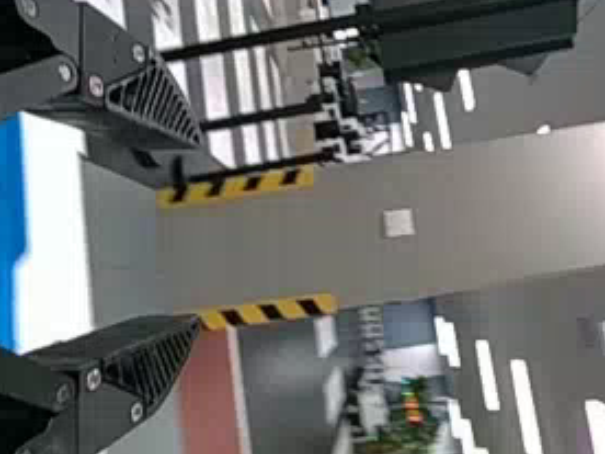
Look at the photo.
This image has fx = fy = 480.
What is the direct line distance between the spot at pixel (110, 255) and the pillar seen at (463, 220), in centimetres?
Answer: Approximately 150.7 cm.
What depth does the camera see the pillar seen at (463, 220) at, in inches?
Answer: Approximately 84.2 in.
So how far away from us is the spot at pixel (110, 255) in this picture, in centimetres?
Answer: Approximately 193.7 cm.
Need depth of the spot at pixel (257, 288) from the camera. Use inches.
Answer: Approximately 88.8 in.
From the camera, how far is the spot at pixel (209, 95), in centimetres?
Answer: Approximately 368.0 cm.
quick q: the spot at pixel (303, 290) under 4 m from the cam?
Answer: Yep.
